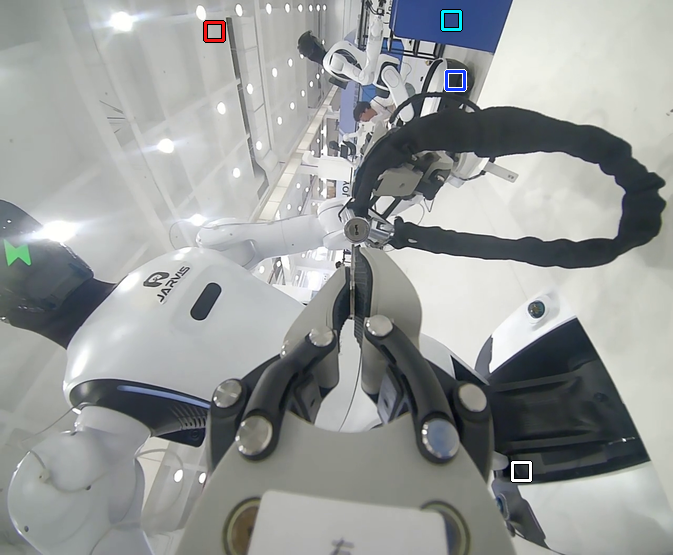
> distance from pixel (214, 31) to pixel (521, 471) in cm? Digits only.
589
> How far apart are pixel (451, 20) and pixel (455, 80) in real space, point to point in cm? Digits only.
160
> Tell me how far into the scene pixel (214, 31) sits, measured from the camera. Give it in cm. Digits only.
375
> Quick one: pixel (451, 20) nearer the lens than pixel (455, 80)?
Yes.
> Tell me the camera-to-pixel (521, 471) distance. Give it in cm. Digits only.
70
